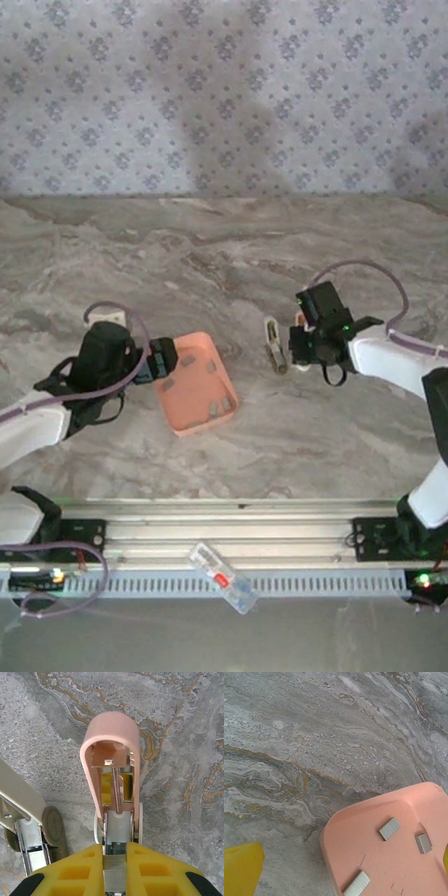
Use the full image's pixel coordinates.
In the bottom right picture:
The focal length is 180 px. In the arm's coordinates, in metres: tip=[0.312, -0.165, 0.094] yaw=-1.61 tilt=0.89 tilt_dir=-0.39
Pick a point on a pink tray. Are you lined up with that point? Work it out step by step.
Pink tray: pixel (432, 807)
Where the gripper would land if lowered straight down: (318, 854)
Error right in the picture ≈ 0.112 m
Error up in the picture ≈ 0.046 m
Picture right, in the arm's axes = (cos(yaw), sin(yaw)) = (cos(-1.61), sin(-1.61)) = (-0.039, -0.999)
Picture up, in the arm's axes = (-sin(yaw), cos(yaw)) = (0.999, -0.039)
Move = error right · picture right + error up · picture up = 0.112 · (-0.039, -0.999) + 0.046 · (0.999, -0.039) = (0.042, -0.114) m
Goal = tip + move = (0.312, -0.165) + (0.042, -0.114) = (0.354, -0.279) m
Distance to move = √(0.042² + (-0.114)²) = 0.121 m
Lined up (within 0.02 m)? 0.121 ≥ 0.02, so no
